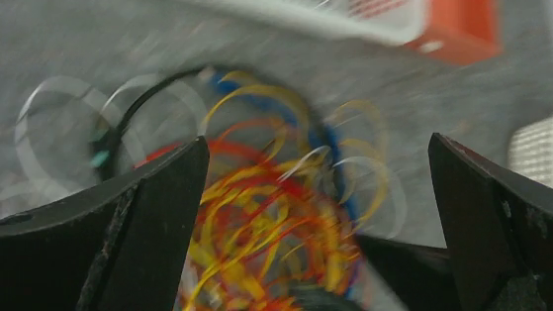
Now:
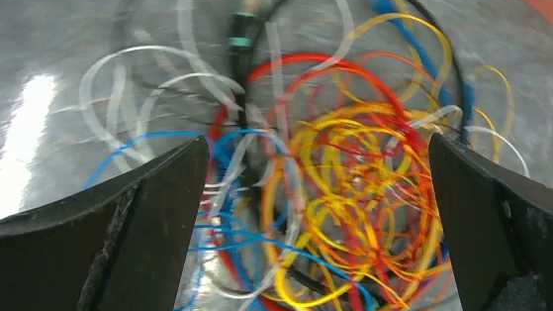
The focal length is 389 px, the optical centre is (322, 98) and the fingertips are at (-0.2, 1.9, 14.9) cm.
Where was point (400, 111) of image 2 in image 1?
[270, 168]
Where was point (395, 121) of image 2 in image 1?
[267, 178]
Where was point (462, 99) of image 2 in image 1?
[327, 139]
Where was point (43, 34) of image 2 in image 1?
out of view
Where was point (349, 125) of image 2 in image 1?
[222, 196]
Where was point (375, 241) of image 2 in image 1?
[263, 292]
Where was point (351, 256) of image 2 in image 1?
out of view
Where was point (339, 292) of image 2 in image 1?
out of view
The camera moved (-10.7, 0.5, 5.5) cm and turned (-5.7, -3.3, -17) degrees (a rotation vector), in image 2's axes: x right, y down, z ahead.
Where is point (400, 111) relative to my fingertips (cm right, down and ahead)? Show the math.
Match in image 1: (270, 168)
Lens distortion: small
Without the rotation = (270, 168) rotated by (5.7, 3.3, 17) degrees = (281, 114)
Shift in x = 281 - 400 = -119 px
Pixels from centre = 281 - 322 = -41 px
Depth = (focal length · move right - pixels from centre · move ahead) / shift = (389 · (-10.7) - (-41) · 5.5) / (-119) = (-4162.3 - (-225.5)) / (-119) = -3936.8 / (-119) = 33.1 cm
Right of the camera = (x - centre x) · depth / focal length = (400 - 322) · 33.1 / 389 = 6.6 cm
Down from the camera = (y - centre y) · depth / focal length = (111 - 98) · 33.1 / 389 = 1.1 cm
Offset = (right, down, depth) - fingertips = (6.6, 1.1, 33.1) - (-0.2, 1.9, 14.9) = (6.8, -0.8, 18.2) cm
Would the fingertips close on that exact spot? no
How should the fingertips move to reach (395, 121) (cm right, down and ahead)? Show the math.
Match in image 1: (267, 178)
Lens distortion: small
Without the rotation = (267, 178) rotated by (5.7, 3.3, 17) degrees = (275, 123)
Shift in x = 275 - 395 = -120 px
Pixels from centre = 275 - 322 = -47 px
Depth = (focal length · move right - pixels from centre · move ahead) / shift = (389 · (-10.7) - (-47) · 5.5) / (-120) = (-4162.3 - (-258.5)) / (-120) = -3903.8 / (-120) = 32.5 cm
Right of the camera = (x - centre x) · depth / focal length = (395 - 322) · 32.5 / 389 = 6.1 cm
Down from the camera = (y - centre y) · depth / focal length = (121 - 98) · 32.5 / 389 = 1.9 cm
Offset = (right, down, depth) - fingertips = (6.1, 1.9, 32.5) - (-0.2, 1.9, 14.9) = (6.3, 0.0, 17.6) cm
Would the fingertips close on that exact spot? no
